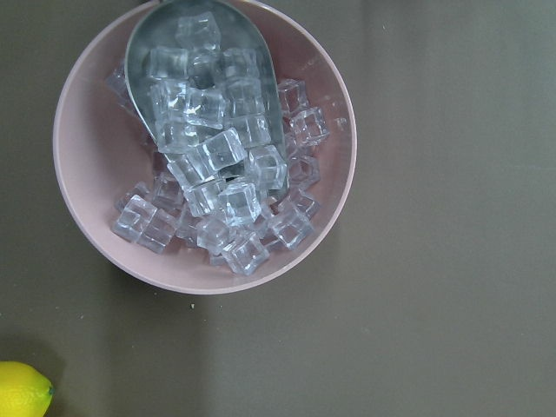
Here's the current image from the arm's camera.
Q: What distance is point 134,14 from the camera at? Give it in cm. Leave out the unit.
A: 26.5
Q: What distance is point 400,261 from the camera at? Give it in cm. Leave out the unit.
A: 36.9
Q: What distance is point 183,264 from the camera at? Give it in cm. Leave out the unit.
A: 30.7
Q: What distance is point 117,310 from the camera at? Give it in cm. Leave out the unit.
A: 36.1
